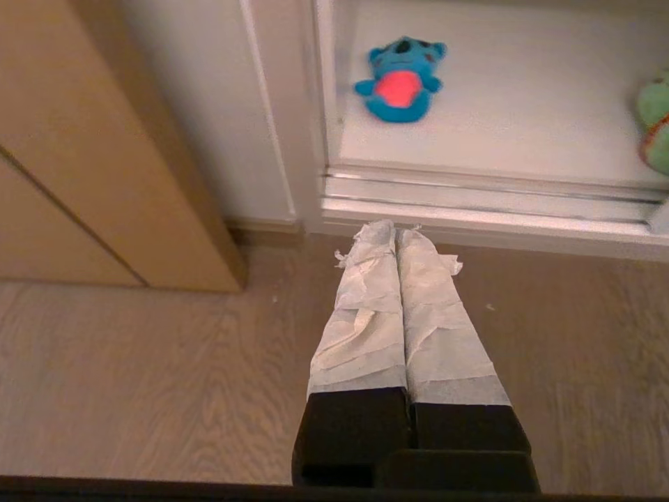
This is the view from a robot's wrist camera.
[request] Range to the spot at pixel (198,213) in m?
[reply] 0.519 m
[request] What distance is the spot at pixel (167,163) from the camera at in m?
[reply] 0.434 m
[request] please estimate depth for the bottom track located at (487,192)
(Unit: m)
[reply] 0.739 m
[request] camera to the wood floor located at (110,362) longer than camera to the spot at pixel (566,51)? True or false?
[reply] false
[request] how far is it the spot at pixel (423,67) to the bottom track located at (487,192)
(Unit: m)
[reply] 0.232 m
